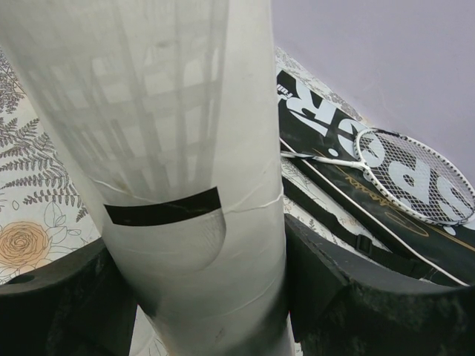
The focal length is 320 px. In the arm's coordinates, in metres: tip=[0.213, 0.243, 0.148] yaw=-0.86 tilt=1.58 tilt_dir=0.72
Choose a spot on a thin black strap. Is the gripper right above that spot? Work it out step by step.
Thin black strap: pixel (415, 268)
Spot straight below the gripper: (149, 313)
Offset right in the picture ≈ 0.312 m
Offset up in the picture ≈ 0.088 m
Picture right, in the arm's axes = (cos(yaw), sin(yaw)) = (cos(-0.86), sin(-0.86)) = (0.652, -0.758)
Picture up, in the arm's axes = (-sin(yaw), cos(yaw)) = (0.758, 0.652)
Move = offset right × picture right + offset up × picture up = 0.312 × (0.652, -0.758) + 0.088 × (0.758, 0.652) = (0.270, -0.179) m
Target = tip + move = (0.213, 0.243) + (0.270, -0.179) = (0.483, 0.064) m
Length of the move = √(0.270² + (-0.179)²) = 0.324 m
Lined up (within 0.02 m)? 0.324 ≥ 0.02, so no
